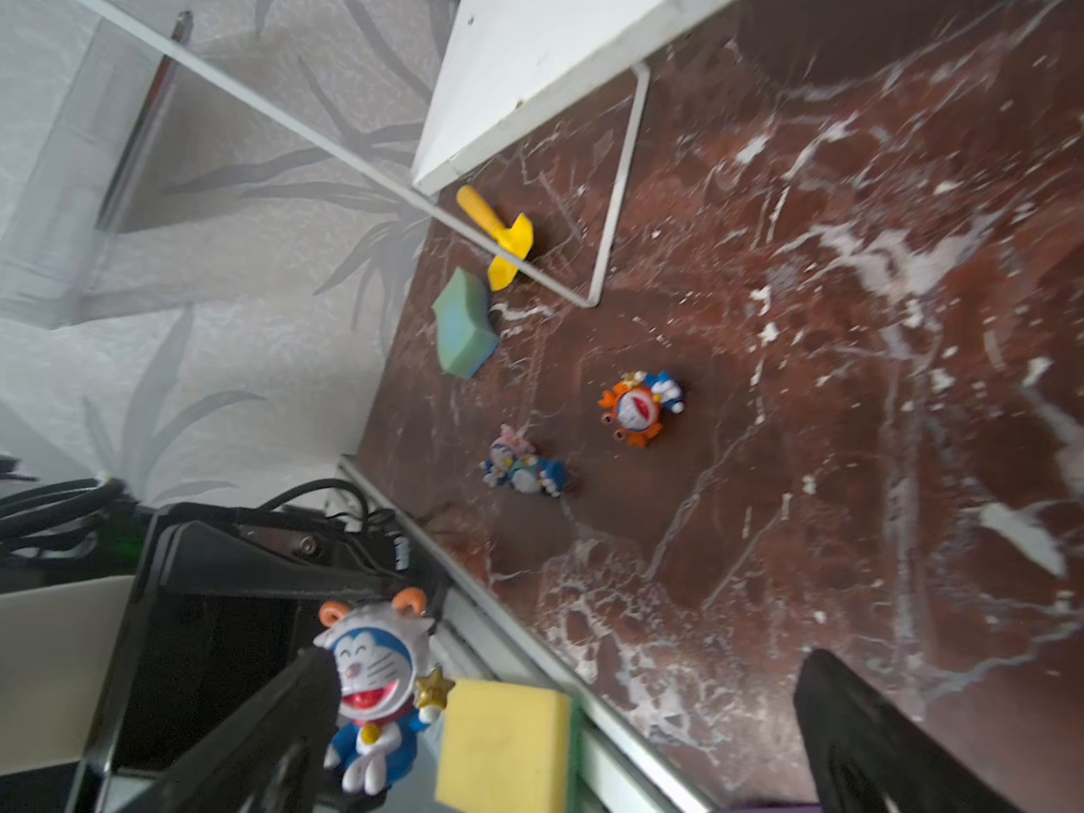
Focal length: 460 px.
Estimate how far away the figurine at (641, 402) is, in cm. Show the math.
Actual size ~ 4.4 cm
Endpoints: (617, 426), (670, 375)
Apparent size = sqrt((670 - 617)**2 + (426 - 375)**2) = 74 px
Depth = focal length * actual size / apparent size = 460 * 4.4 / 74 = 27.4 cm
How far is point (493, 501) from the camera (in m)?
0.416
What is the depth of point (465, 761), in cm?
31.3
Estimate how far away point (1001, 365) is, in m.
0.185
